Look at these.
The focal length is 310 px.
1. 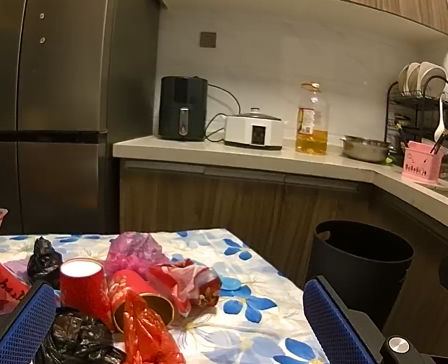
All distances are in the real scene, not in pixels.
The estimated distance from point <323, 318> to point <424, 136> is 152 cm.
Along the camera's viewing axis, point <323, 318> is 10 cm out.
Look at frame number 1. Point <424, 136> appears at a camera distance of 124 cm.
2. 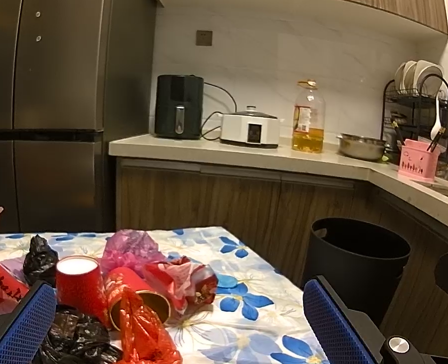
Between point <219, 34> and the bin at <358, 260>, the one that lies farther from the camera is point <219, 34>.
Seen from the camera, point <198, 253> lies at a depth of 63 cm.
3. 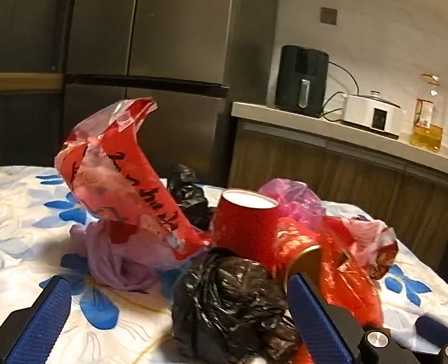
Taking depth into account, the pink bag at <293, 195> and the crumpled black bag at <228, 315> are 23 cm apart.
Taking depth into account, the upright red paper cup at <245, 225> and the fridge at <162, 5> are 95 cm apart.
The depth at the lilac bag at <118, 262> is 23 cm.
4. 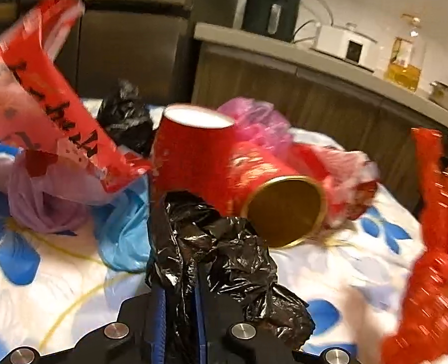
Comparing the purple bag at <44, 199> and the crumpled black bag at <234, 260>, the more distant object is the purple bag.
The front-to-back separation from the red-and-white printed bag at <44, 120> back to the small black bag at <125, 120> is 11 cm.
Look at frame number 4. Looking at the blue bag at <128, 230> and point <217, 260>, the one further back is the blue bag at <128, 230>.
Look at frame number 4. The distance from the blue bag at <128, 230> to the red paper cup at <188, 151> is 6 cm.
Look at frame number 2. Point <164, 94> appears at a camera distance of 136 cm.
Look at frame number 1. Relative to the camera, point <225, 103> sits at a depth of 159 cm.
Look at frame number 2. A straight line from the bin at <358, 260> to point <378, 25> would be 146 cm long.
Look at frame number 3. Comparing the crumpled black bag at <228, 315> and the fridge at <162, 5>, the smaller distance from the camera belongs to the crumpled black bag.
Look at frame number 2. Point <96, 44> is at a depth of 88 cm.
